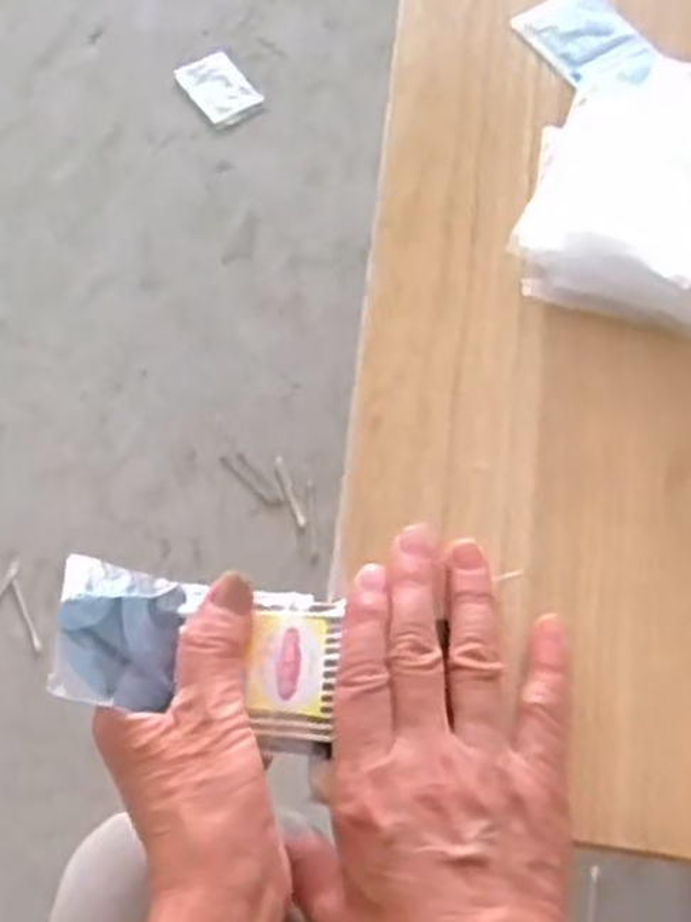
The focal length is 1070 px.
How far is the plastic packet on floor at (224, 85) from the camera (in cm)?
122.7
